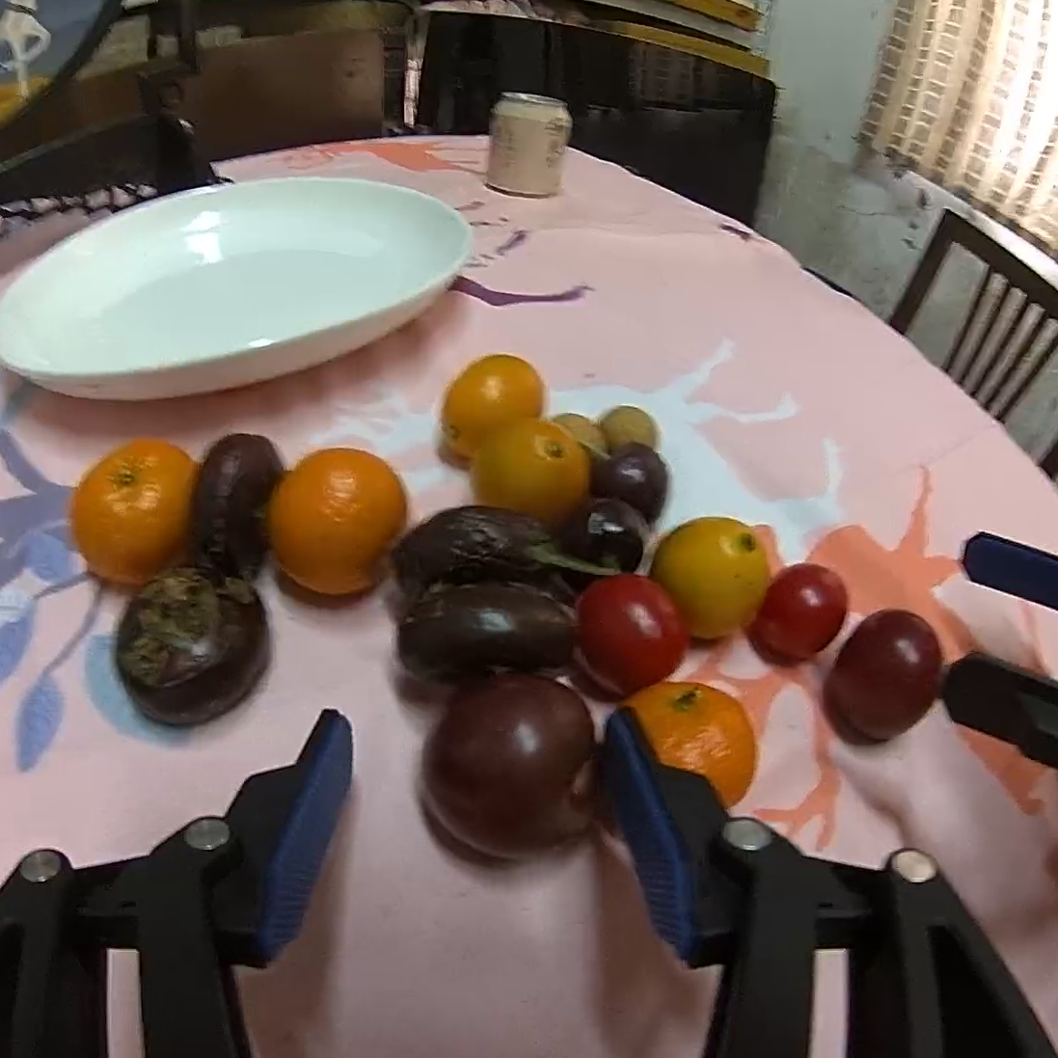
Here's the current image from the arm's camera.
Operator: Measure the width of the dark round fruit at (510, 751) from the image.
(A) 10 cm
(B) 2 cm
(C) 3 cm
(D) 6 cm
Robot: C
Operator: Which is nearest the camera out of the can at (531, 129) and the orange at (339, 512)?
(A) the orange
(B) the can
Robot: A
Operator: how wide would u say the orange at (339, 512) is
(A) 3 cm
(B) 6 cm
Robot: A
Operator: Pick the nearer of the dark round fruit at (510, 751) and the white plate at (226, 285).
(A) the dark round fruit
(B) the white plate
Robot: A
